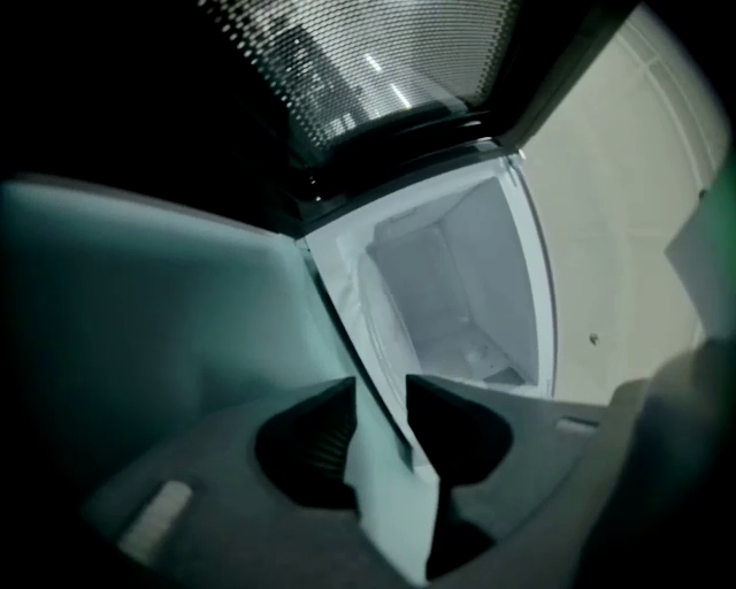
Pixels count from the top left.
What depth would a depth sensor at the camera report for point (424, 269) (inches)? Roughly 16.9 inches.
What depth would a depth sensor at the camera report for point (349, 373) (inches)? Roughly 7.6 inches.
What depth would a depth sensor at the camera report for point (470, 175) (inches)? Roughly 5.4 inches.
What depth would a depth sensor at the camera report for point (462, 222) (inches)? Roughly 10.5 inches.
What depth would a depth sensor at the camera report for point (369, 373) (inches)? Roughly 7.7 inches.
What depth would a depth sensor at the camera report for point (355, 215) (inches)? Roughly 6.1 inches.
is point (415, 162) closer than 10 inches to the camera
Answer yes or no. Yes
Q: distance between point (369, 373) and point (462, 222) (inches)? My estimate is 10.9 inches.
